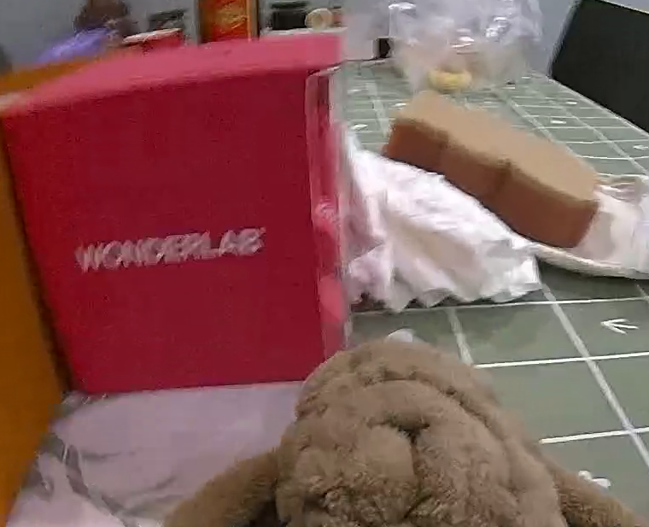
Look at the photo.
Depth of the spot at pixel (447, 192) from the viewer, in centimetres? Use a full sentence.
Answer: The distance from the camera to the spot at pixel (447, 192) is 29.1 centimetres.
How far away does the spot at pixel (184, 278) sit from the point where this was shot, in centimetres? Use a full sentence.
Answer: Relative to the camera, the spot at pixel (184, 278) sits at a depth of 22.5 centimetres.
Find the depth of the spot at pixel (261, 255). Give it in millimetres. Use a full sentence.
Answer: Measured from the camera, the spot at pixel (261, 255) is 222 millimetres away.
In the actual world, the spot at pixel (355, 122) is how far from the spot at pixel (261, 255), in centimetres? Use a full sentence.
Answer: The estimated distance from the spot at pixel (261, 255) to the spot at pixel (355, 122) is 41.6 centimetres.
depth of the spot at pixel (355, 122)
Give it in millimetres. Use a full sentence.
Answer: The distance between the lens and the spot at pixel (355, 122) is 613 millimetres.
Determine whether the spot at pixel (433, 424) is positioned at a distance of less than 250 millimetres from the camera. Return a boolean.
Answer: true
